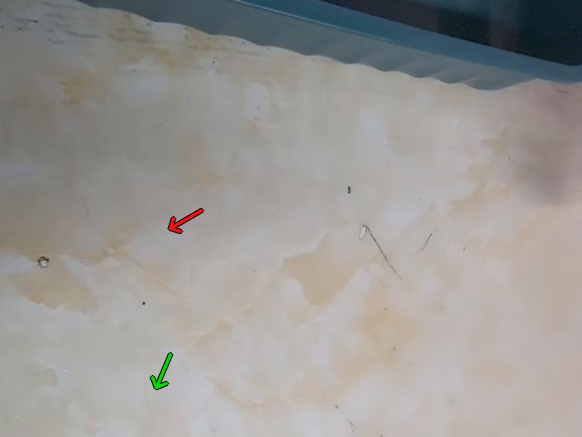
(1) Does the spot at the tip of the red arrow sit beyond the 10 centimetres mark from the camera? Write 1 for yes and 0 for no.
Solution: 1
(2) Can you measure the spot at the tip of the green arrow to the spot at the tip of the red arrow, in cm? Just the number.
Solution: 6.1
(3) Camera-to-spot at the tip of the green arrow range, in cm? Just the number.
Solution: 24.8
